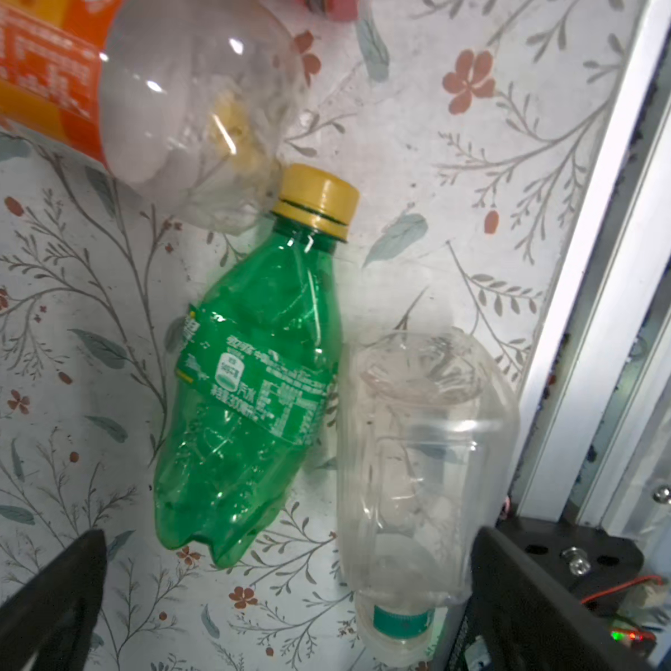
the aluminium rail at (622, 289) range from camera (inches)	6.2
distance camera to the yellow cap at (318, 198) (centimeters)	13.0
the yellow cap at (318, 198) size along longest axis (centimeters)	2.8
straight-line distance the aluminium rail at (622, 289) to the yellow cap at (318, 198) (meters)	0.134
